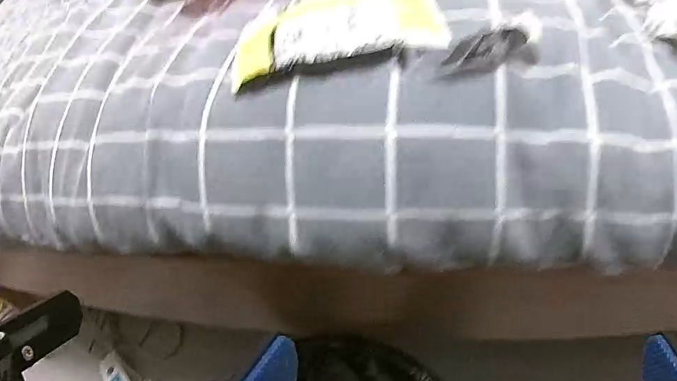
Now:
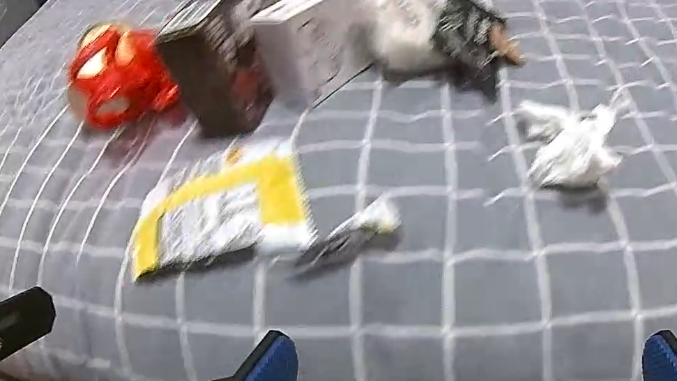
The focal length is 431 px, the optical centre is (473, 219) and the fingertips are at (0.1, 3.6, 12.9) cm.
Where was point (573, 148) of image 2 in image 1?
out of view
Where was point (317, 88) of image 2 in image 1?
out of view
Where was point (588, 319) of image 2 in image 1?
out of view
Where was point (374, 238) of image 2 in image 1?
[514, 52]
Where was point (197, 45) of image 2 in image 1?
out of view
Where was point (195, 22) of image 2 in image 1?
out of view
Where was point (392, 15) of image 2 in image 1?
out of view
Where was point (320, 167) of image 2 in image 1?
out of view
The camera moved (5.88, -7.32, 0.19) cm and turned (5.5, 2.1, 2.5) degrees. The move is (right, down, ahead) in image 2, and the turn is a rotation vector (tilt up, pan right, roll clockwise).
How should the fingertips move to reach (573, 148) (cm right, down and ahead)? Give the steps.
Same point in image 1: out of view, so can't triangulate
Depth by eye: about 22.9 cm
Right of the camera: about 5.5 cm
Down from the camera: about -3.9 cm
Offset = (right, down, depth) - fingertips = (5.5, -3.9, 22.9) - (0.1, 3.6, 12.9) = (5.4, -7.5, 10.0) cm
Is that point where the fingertips would close? no
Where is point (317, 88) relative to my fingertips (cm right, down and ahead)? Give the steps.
Same point in image 1: out of view, so can't triangulate
Depth by eye: about 27.5 cm
Right of the camera: about -10.8 cm
Down from the camera: about -9.0 cm
Offset = (right, down, depth) - fingertips = (-10.8, -9.0, 27.5) - (0.1, 3.6, 12.9) = (-10.9, -12.6, 14.6) cm
Is that point where the fingertips would close? no
